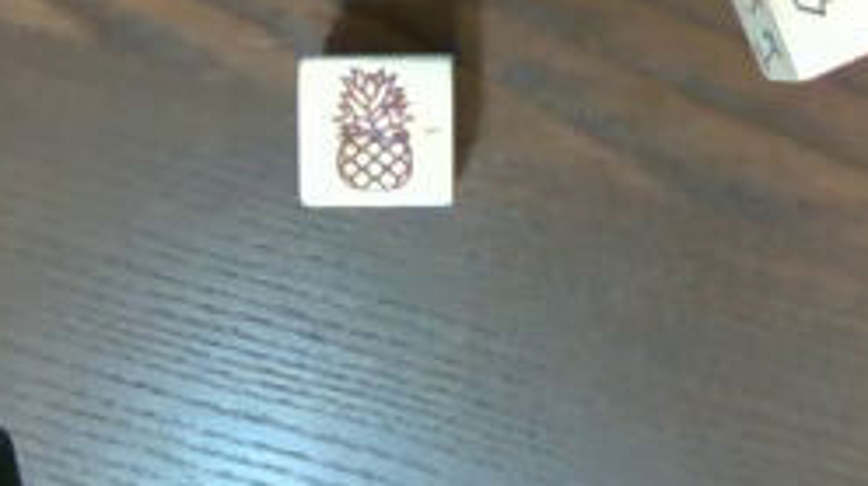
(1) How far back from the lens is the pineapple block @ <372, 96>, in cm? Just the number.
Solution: 22.4
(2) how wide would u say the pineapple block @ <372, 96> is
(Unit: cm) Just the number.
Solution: 3.0
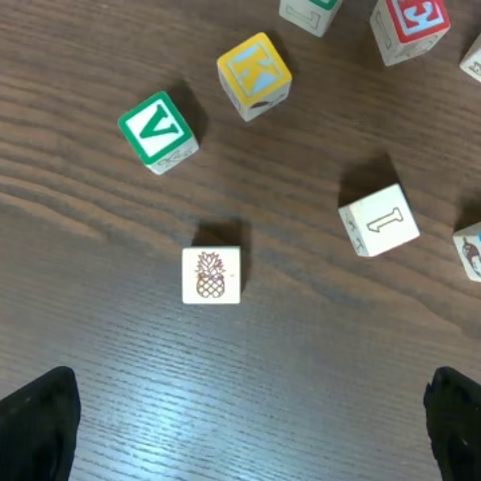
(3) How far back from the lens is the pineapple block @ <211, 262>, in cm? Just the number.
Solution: 22.8
